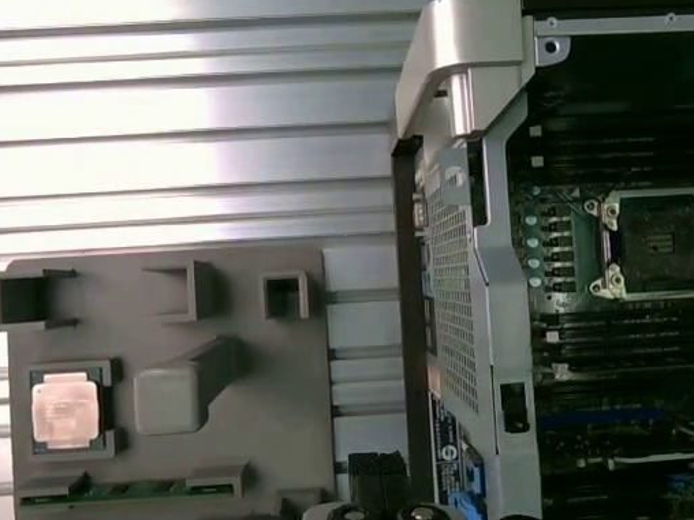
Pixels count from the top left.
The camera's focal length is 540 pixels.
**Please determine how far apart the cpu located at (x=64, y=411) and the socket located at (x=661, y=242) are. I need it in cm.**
I'd say 41.6 centimeters.

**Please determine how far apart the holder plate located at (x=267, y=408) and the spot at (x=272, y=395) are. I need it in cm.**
I'd say 1.0 centimeters.

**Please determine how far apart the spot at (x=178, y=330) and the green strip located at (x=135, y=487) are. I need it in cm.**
I'd say 10.7 centimeters.

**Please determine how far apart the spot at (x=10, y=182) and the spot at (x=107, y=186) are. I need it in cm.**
I'd say 6.9 centimeters.

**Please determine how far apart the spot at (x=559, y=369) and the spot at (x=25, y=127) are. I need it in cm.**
I'd say 40.2 centimeters.

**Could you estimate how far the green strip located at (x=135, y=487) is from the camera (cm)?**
About 35.6 centimeters.

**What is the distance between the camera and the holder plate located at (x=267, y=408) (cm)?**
37.2 centimeters, roughly.

